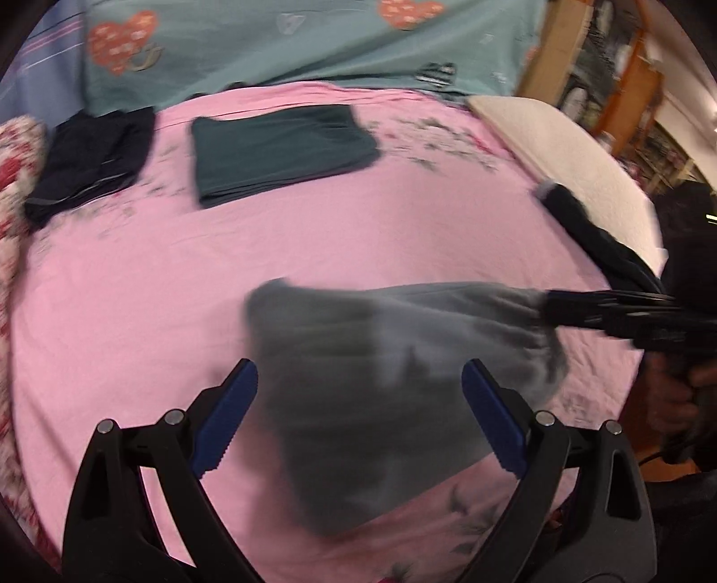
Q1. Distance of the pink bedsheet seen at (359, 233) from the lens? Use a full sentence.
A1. The pink bedsheet seen at (359, 233) appears at a camera distance of 12.0 inches.

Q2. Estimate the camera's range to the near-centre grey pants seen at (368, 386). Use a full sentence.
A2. The estimated depth of the near-centre grey pants seen at (368, 386) from the camera is 7.6 inches.

